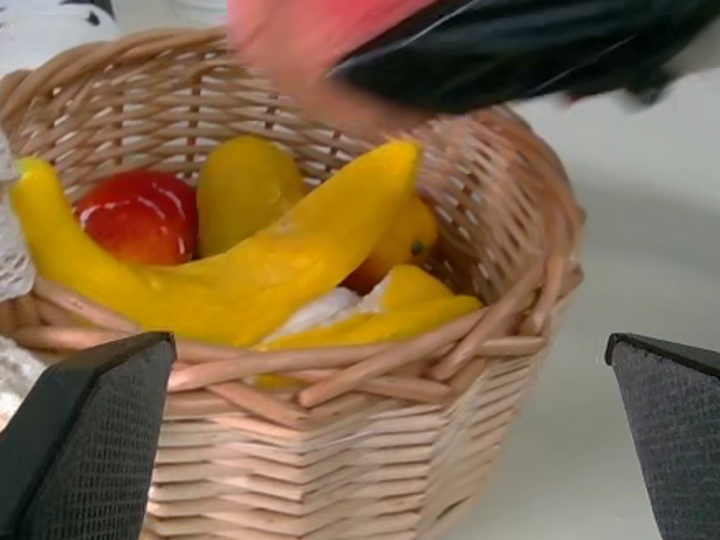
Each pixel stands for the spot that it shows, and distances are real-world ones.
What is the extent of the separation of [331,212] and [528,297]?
8.8cm

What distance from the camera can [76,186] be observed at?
0.261 metres

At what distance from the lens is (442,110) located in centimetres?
14.6

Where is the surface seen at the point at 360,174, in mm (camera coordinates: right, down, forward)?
(0, -34, 238)

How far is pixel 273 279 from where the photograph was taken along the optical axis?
0.215 meters

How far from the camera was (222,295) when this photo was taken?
0.206 meters

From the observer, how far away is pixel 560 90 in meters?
0.149

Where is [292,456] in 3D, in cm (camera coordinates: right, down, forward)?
(-1.6, 4.3, 14.8)

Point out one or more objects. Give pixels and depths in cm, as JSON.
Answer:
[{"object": "lemon", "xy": [242, 191], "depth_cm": 25.8}, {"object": "banana", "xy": [235, 264], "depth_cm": 21.6}]

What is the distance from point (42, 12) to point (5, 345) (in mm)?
317

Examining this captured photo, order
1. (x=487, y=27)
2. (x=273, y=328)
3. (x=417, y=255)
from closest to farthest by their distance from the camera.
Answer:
(x=487, y=27) → (x=273, y=328) → (x=417, y=255)

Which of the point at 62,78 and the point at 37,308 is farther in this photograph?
the point at 62,78

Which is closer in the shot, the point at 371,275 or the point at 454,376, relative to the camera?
the point at 454,376

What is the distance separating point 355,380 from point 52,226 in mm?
81

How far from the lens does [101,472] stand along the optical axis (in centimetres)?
7.2

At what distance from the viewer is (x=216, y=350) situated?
0.437ft

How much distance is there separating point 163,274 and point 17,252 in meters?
0.067

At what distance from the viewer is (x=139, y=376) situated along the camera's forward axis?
0.290 feet
